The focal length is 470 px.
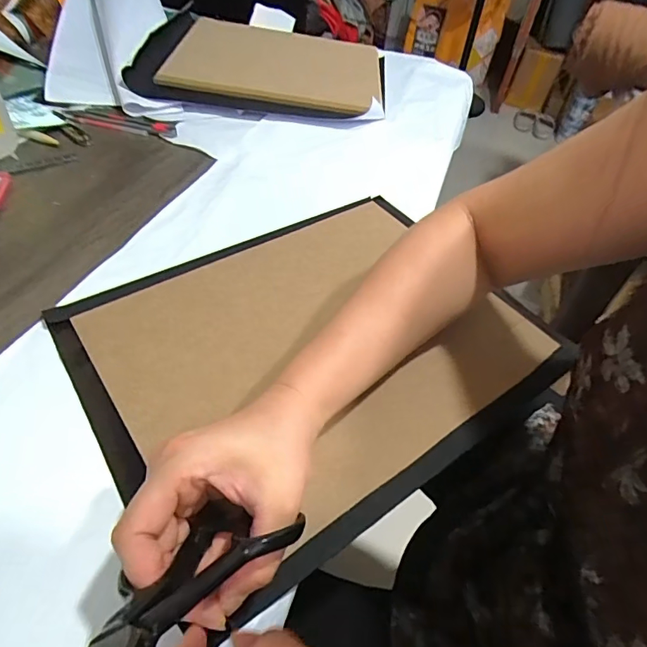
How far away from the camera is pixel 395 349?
1.096ft

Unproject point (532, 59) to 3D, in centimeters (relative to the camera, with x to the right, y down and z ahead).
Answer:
(93.9, -118.6, 212.6)

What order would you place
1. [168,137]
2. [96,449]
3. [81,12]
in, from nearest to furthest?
1. [96,449]
2. [168,137]
3. [81,12]

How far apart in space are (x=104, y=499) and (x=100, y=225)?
0.974ft

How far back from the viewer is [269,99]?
67.5 cm

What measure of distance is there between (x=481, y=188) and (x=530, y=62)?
2223 mm

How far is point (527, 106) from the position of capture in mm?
2379

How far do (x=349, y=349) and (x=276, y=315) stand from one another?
0.117 meters

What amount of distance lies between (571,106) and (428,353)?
2220 mm

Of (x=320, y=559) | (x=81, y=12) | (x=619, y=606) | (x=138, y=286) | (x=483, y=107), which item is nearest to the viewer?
(x=619, y=606)

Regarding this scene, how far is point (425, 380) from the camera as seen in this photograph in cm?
37.5

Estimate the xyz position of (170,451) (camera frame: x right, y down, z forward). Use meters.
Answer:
(-0.076, 0.064, 0.236)

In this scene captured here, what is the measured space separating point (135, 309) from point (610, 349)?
0.346 metres

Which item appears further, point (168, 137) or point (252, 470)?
point (168, 137)

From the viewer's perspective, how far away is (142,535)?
8.47 inches

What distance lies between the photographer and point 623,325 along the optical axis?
0.252m

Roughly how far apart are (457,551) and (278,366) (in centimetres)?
27.3

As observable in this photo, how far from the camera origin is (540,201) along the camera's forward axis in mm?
317

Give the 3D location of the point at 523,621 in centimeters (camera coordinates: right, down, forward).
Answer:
(15.2, 22.6, 35.8)

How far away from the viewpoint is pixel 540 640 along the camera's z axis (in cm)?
34.2

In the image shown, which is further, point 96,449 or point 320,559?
point 96,449

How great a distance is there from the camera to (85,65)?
2.255ft

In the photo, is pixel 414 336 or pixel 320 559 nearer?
pixel 320 559
